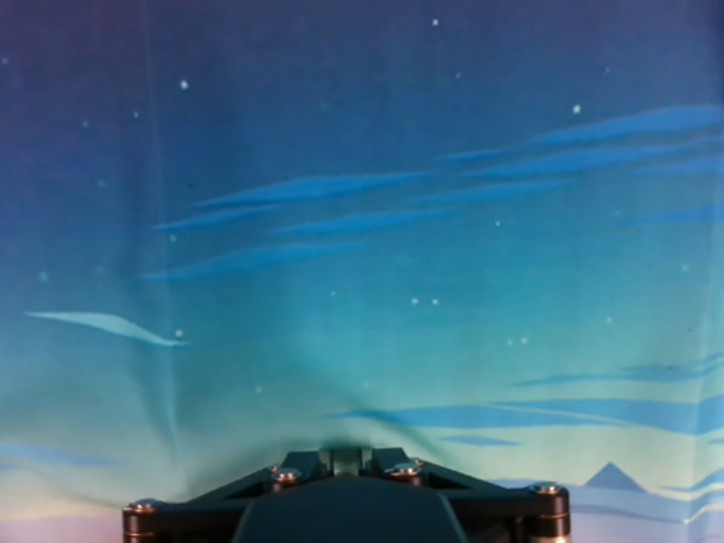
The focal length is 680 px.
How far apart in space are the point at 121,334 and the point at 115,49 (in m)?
0.107

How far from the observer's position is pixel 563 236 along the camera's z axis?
0.903 feet

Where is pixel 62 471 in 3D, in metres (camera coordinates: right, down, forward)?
(-0.124, 0.083, 0.281)

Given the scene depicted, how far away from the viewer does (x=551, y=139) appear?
264 millimetres

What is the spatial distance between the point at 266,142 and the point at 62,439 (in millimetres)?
148

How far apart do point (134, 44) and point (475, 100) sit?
0.410ft

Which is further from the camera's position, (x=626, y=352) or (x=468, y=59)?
(x=626, y=352)

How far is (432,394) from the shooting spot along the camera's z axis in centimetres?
28.8

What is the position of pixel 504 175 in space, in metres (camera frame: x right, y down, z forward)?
(0.055, -0.037, 0.267)

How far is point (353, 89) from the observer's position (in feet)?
0.829

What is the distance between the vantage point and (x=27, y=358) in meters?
0.268

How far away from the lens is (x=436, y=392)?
0.289m

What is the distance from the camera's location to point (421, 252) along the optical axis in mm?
272

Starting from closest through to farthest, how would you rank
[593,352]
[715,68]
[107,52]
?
1. [107,52]
2. [715,68]
3. [593,352]

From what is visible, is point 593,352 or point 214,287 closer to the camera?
point 214,287

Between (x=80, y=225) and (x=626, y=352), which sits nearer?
(x=80, y=225)

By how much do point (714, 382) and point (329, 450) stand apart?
169 mm

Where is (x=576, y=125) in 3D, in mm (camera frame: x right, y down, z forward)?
(82, -56, 264)

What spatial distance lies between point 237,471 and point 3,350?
0.105 m

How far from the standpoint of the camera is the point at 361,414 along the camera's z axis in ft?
0.944

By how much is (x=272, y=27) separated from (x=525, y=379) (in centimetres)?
17.3

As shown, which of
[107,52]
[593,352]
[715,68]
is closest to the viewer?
[107,52]

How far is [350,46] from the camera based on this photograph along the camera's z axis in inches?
9.78
